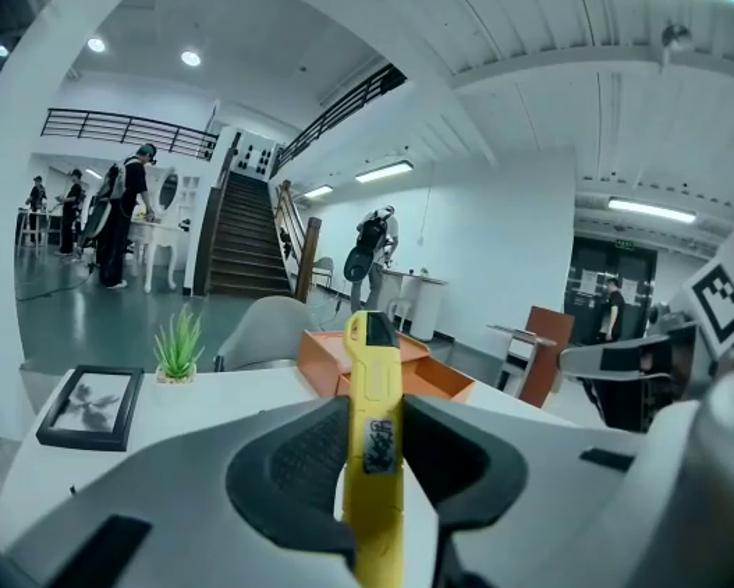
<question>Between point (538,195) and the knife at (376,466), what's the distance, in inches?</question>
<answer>118.9</answer>
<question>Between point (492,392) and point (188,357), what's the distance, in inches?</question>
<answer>24.1</answer>
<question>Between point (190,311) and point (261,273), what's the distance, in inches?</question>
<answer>59.6</answer>
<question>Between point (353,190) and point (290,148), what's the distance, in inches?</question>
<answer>108.8</answer>
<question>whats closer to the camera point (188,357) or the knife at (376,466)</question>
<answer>knife at (376,466)</answer>
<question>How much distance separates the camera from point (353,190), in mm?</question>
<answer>4526</answer>
